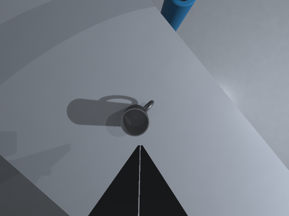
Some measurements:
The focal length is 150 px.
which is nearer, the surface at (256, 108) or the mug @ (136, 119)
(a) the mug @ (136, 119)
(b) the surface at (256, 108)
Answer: (a) the mug @ (136, 119)
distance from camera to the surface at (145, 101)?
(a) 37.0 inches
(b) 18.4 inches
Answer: (b) 18.4 inches
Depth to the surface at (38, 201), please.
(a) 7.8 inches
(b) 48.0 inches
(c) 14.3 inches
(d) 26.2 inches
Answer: (b) 48.0 inches
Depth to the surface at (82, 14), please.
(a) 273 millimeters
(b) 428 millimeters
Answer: (b) 428 millimeters
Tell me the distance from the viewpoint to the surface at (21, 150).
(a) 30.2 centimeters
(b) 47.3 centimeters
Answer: (b) 47.3 centimeters
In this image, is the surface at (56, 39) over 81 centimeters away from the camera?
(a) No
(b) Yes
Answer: (a) No
